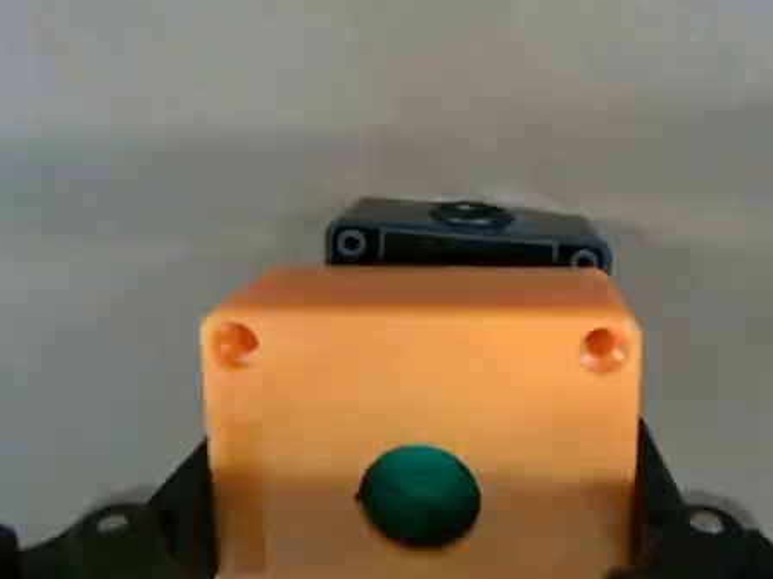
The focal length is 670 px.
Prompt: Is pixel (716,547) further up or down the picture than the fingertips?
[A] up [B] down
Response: B

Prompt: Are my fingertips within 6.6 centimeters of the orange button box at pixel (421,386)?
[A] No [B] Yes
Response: B

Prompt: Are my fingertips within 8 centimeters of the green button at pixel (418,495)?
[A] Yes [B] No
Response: A

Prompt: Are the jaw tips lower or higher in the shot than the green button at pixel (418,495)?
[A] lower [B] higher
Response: B

